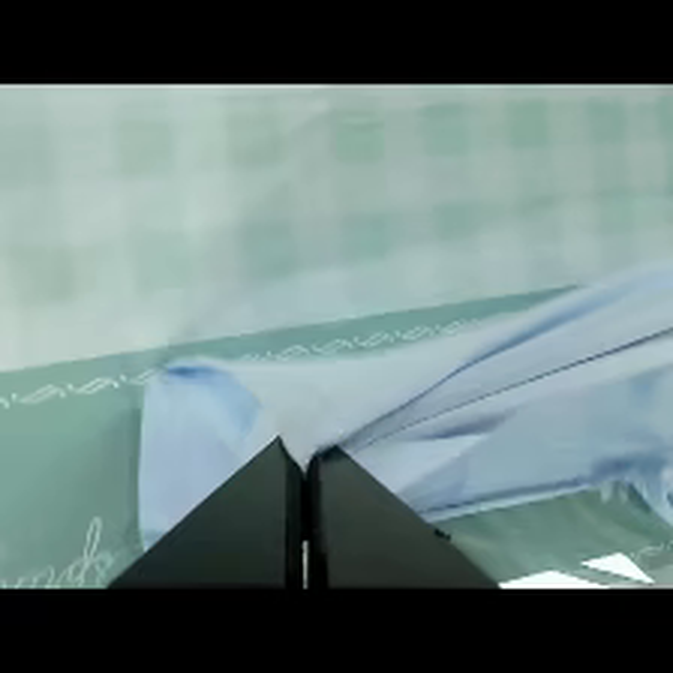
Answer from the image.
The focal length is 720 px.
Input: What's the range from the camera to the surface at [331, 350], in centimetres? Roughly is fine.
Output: 53 centimetres
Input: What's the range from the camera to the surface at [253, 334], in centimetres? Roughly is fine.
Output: 51 centimetres
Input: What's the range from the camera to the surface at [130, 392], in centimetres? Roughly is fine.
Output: 48 centimetres
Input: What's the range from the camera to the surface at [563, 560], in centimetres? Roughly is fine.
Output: 60 centimetres
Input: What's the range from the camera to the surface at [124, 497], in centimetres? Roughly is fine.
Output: 48 centimetres
